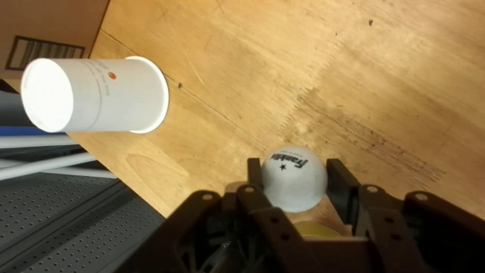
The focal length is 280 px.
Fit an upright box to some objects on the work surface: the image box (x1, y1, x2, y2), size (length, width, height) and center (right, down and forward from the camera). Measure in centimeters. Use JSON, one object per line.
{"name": "white paper cup", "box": [21, 56, 169, 133], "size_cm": [7.3, 6.9, 10.9], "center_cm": [-13.0, -4.1, 27.2]}

